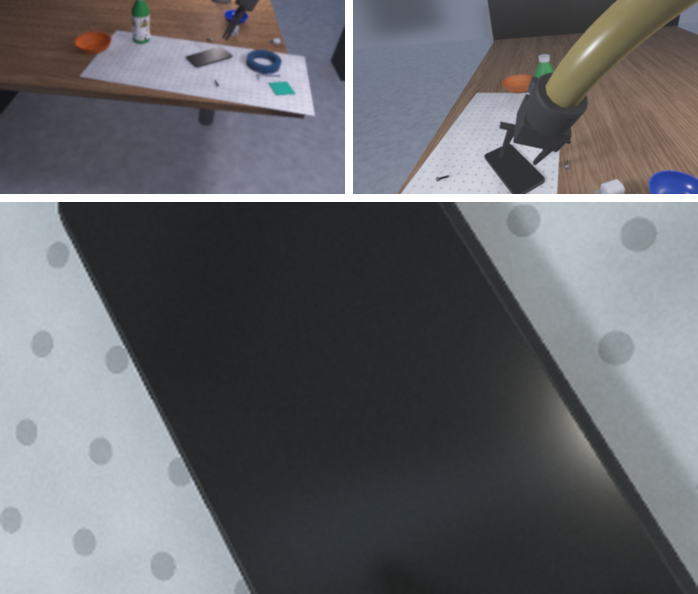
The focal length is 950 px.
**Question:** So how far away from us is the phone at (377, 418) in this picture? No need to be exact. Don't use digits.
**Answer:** Seven inches.

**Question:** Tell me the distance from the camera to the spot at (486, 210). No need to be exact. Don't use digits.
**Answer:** Seven inches.

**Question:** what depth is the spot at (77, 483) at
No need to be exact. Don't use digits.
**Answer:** Eight inches.

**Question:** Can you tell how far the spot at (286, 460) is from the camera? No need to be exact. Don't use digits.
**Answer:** Seven inches.

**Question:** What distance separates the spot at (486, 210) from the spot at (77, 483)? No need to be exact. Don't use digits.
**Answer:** Four inches.

